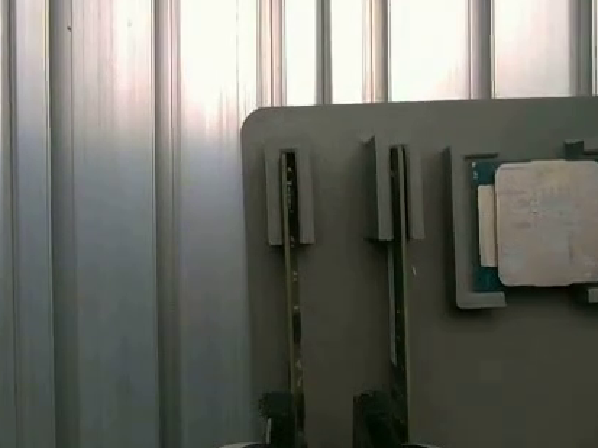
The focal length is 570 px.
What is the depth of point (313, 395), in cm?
21.0
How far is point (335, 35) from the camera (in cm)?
21.6
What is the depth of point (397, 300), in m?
0.195
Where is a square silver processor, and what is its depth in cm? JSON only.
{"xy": [552, 209], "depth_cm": 19.8}
